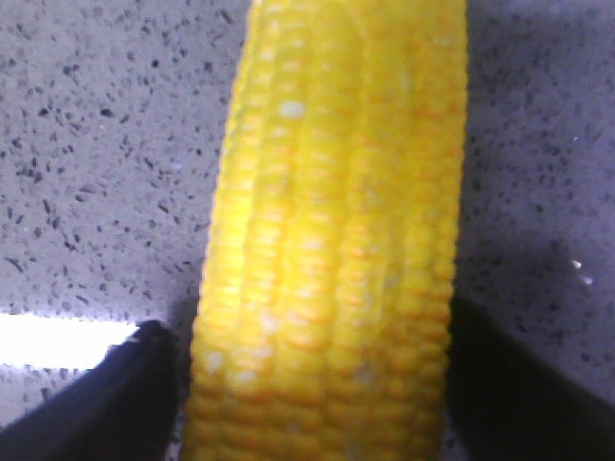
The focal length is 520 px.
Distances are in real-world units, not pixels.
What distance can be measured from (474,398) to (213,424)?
54 millimetres

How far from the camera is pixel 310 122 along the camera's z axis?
0.088 m

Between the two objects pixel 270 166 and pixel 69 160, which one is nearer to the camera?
pixel 270 166

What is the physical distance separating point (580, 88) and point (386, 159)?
0.247 ft

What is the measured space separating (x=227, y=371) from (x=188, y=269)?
48 mm

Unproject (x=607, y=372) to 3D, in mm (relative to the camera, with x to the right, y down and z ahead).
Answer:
(75, 36, 134)

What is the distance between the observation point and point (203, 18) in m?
0.131

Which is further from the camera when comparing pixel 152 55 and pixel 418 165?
pixel 152 55

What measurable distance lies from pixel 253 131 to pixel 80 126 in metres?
0.062

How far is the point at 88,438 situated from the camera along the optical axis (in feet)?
0.267

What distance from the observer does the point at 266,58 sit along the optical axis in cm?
9.3

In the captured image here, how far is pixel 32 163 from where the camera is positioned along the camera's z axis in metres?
0.131

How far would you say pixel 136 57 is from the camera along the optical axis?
13.1 centimetres

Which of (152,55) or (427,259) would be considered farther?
(152,55)

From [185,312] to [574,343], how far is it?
98 mm

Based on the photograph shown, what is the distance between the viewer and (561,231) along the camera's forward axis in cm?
13.4

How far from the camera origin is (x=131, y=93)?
0.131 m

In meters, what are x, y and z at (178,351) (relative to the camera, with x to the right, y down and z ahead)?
(-0.032, 0.030, 0.132)

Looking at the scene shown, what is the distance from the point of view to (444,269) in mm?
95

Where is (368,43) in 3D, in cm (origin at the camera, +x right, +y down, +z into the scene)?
(1.1, -3.2, 9.0)

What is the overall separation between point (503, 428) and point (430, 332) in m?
0.023
